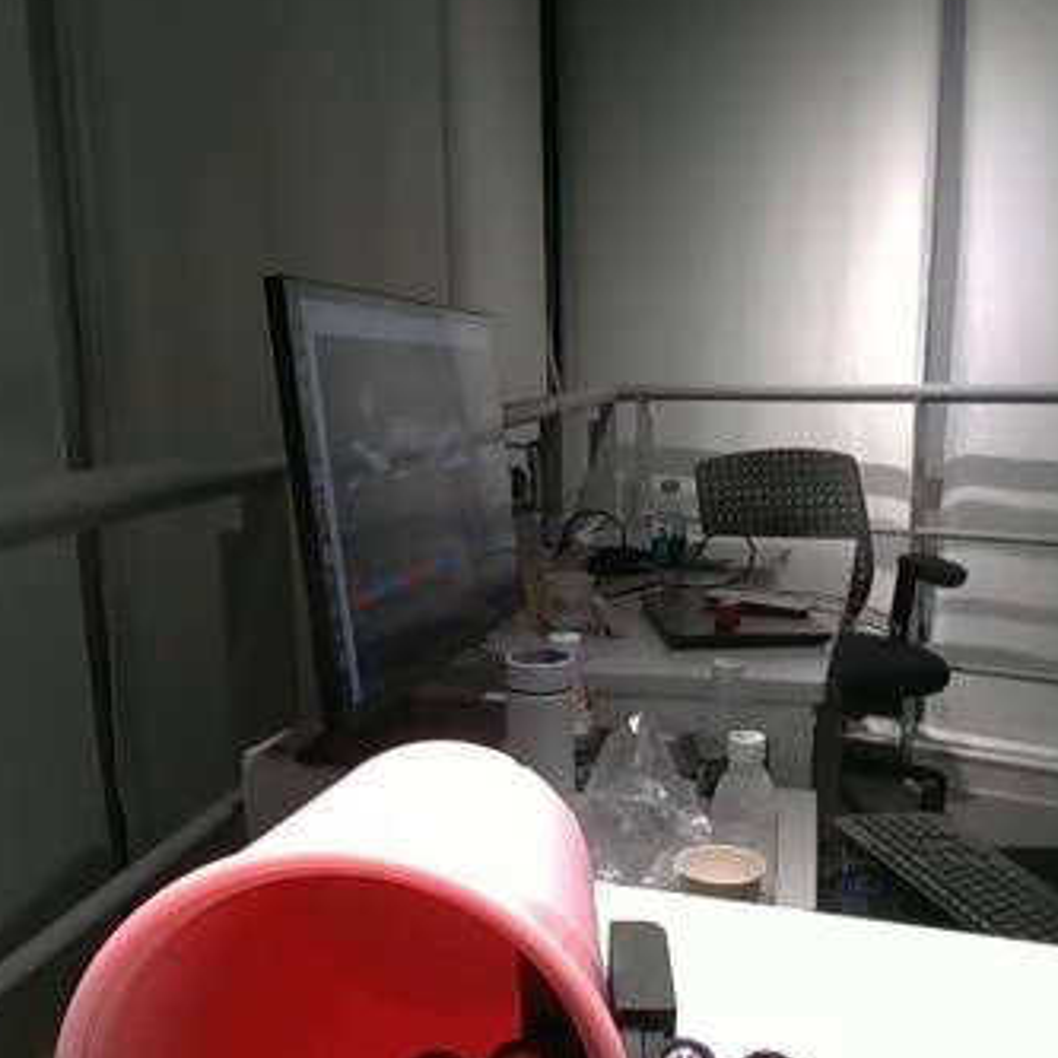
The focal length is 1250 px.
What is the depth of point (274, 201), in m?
1.672
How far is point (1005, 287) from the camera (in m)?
2.871
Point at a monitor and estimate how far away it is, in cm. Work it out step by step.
Pixel: (395, 532)
Endpoints: (376, 297), (422, 669)
Size in the image = sqrt((422 - 376)**2 + (669 - 297)**2) = 375 px
Actual size ~ 35.9 cm
Distance from the camera = focal length * actual size / size in the image = 1250 * 35.9 / 375 = 119.7 cm
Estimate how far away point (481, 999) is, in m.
0.198
